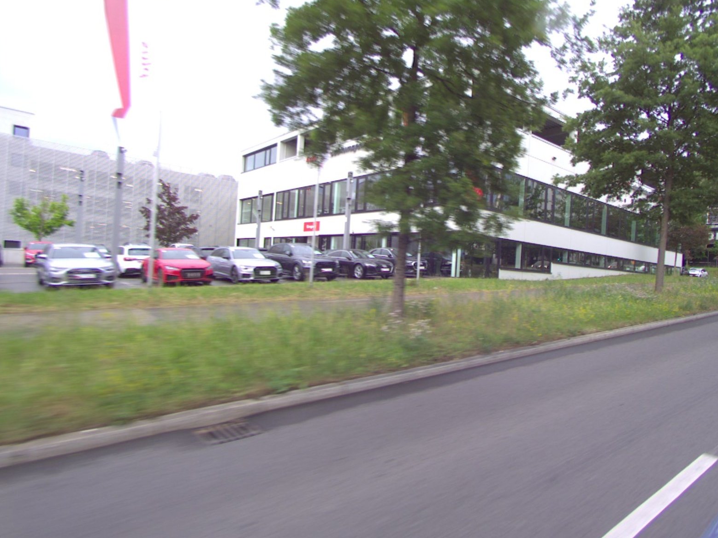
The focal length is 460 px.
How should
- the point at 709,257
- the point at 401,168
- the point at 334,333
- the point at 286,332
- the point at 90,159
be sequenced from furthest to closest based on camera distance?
1. the point at 709,257
2. the point at 90,159
3. the point at 401,168
4. the point at 334,333
5. the point at 286,332

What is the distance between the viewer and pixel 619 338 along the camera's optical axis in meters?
9.44

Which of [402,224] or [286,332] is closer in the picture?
[286,332]

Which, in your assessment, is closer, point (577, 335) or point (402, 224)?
point (402, 224)

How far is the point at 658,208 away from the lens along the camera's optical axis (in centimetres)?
1614

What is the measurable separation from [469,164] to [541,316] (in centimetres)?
451

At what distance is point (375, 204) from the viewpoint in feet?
24.5

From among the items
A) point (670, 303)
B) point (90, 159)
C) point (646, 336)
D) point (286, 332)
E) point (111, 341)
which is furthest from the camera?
point (90, 159)

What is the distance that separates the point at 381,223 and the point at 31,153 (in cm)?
5397

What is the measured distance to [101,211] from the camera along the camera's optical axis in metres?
52.3

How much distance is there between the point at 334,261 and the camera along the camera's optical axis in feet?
67.5

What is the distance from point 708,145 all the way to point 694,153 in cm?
312

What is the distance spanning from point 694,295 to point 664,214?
297 cm

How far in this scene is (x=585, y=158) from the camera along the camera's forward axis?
1852 cm

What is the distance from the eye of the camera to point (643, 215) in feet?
54.0

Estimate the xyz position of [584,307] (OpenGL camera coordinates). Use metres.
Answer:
(5.89, -0.98, -11.67)

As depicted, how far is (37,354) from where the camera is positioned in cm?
504

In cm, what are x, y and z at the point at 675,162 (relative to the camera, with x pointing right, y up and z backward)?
(1079, 351, -1499)

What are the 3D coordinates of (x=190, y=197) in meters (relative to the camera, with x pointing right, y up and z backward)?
(-20.84, 8.51, -58.01)

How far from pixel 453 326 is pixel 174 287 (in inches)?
396

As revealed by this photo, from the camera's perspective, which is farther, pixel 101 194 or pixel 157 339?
pixel 101 194

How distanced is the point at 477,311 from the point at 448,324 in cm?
140

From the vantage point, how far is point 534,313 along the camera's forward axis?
955cm
